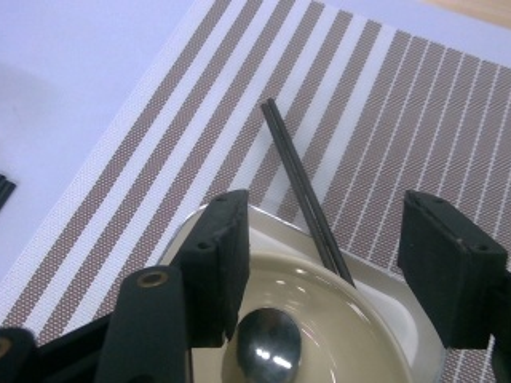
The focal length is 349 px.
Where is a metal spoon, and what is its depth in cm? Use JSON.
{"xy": [268, 347], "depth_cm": 15.7}
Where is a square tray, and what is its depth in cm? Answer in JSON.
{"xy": [414, 335], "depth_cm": 18.6}
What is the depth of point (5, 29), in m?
0.258
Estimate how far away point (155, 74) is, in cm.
24.4
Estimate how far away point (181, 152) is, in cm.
22.4
